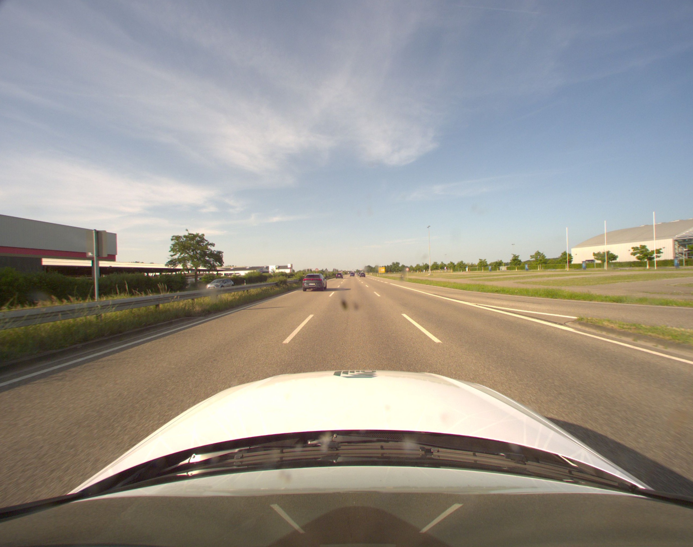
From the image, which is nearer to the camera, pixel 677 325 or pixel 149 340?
pixel 149 340

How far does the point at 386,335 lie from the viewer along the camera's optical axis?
627 centimetres

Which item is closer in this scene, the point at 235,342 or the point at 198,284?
the point at 235,342

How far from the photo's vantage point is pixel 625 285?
28427 millimetres

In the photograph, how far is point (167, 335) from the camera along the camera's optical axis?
667 cm

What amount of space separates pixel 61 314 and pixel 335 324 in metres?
6.22

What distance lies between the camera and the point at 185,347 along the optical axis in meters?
5.53

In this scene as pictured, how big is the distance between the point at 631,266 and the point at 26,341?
9478cm

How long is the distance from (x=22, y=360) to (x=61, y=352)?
0.55 meters

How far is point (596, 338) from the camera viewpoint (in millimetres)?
5796

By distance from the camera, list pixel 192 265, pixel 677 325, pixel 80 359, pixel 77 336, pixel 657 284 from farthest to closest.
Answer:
pixel 192 265, pixel 657 284, pixel 677 325, pixel 77 336, pixel 80 359

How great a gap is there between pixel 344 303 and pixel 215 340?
781 cm

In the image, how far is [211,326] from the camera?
7.70m

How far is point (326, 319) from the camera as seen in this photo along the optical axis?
28.9 feet

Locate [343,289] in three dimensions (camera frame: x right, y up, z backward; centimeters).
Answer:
(-78, -168, -2478)

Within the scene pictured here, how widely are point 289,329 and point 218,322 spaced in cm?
276

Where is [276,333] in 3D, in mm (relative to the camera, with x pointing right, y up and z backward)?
(-1943, -1572, -6679)

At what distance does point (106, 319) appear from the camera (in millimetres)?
6510

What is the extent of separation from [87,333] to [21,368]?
4.39 ft

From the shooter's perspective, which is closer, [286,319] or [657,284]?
[286,319]

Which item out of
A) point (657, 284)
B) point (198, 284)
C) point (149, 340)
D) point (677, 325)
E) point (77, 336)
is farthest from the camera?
point (198, 284)

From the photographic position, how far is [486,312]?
9.63m

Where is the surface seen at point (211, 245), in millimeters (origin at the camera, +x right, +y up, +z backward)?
(-27761, 5216, -51400)
